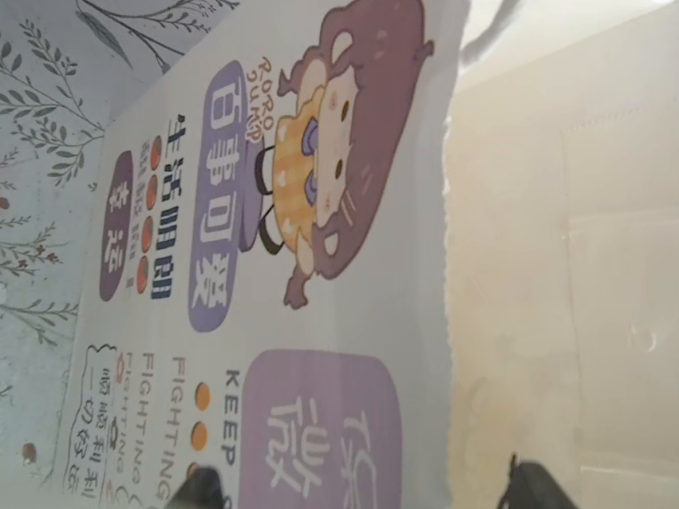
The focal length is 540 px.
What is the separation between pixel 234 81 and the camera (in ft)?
0.610

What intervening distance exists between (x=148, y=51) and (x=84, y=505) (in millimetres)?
244

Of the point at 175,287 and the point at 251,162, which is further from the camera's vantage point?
the point at 175,287

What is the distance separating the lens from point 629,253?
18.3 centimetres

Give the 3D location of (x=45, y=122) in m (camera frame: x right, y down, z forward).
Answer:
(-0.168, -0.073, 0.317)

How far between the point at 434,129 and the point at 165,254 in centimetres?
15.1

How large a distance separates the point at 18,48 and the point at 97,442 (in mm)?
209

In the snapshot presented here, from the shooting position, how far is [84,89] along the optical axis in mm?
331

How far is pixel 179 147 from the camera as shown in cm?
22.2

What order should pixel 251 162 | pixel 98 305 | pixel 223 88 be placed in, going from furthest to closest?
1. pixel 98 305
2. pixel 223 88
3. pixel 251 162

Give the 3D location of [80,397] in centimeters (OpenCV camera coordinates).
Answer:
(-12.9, 6.5, 29.2)

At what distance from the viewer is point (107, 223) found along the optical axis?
0.980 ft

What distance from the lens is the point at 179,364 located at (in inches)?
7.76

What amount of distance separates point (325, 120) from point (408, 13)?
3.5 centimetres

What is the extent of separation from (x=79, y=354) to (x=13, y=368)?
3.0 cm

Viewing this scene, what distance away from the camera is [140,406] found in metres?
0.225

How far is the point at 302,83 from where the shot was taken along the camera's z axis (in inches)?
5.77

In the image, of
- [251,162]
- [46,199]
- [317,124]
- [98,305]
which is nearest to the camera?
[317,124]

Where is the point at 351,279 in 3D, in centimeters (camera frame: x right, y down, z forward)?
(0.3, 0.4, 11.8)

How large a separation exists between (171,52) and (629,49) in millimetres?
286

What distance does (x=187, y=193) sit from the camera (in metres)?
0.209

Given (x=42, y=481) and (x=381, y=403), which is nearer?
(x=381, y=403)

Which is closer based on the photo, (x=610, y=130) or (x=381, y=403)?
(x=381, y=403)
